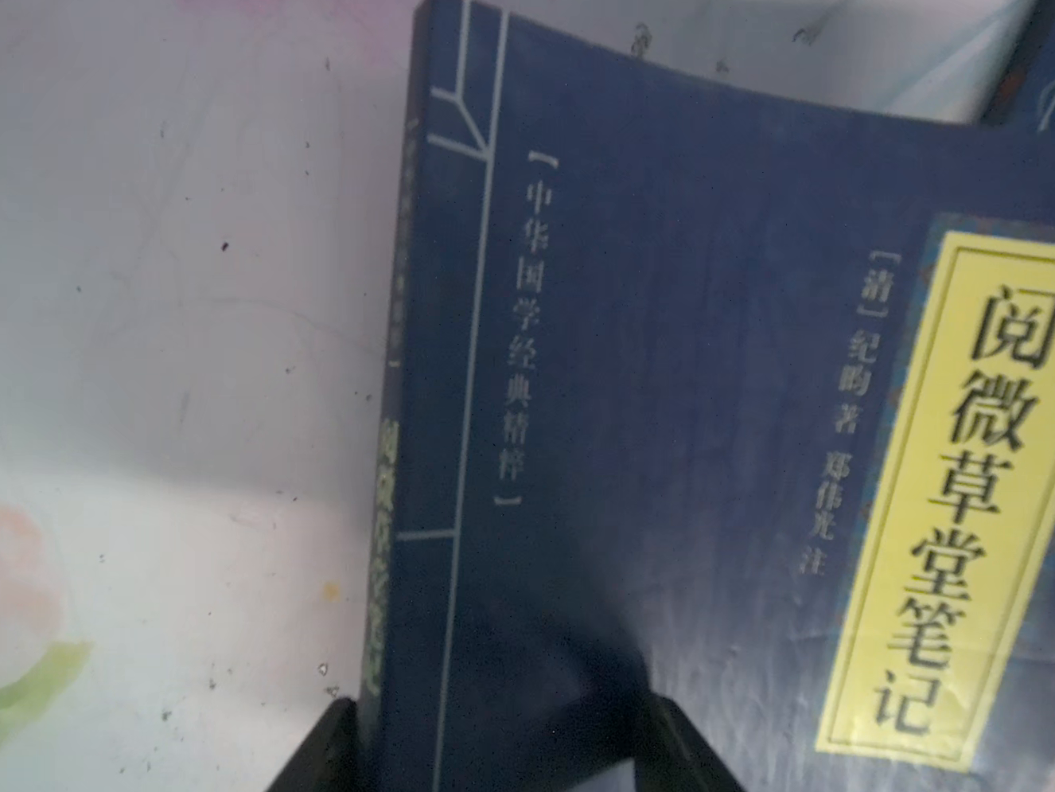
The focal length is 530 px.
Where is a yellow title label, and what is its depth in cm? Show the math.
Pixel: (977, 502)
Edge pixels: (918, 763), (1046, 242)
Span in pixels = √((1046 - 918)² + (763 - 242)²) = 536 px
True span ≈ 9.1 cm
Distance from the camera = focal length · true span / span in pixels = 530 · 9.1 / 536 = 9.0 cm
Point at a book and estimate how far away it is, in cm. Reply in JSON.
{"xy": [703, 427], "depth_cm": 9.3}
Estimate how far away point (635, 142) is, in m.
0.09
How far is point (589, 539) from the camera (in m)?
0.09
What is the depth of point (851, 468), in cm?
9.5
